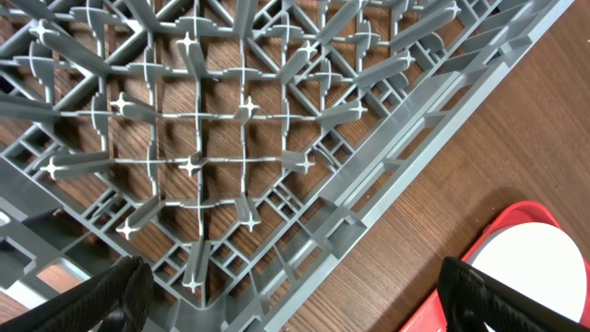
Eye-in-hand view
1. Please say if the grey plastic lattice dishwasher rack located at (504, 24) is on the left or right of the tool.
right
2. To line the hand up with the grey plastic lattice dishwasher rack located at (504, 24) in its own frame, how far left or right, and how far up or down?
0.19 meters right and 0.07 meters up
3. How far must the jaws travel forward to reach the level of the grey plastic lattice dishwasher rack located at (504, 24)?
0.22 meters
